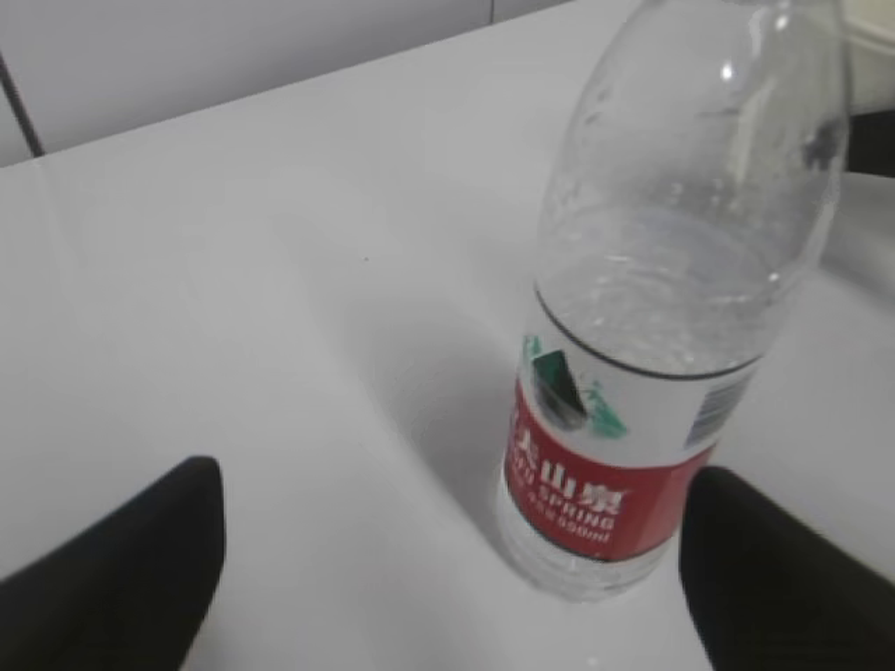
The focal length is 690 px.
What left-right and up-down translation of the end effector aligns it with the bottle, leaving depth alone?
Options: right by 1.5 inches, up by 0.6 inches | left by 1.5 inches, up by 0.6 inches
right by 1.5 inches, up by 0.6 inches
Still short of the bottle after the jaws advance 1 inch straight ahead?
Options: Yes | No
Yes
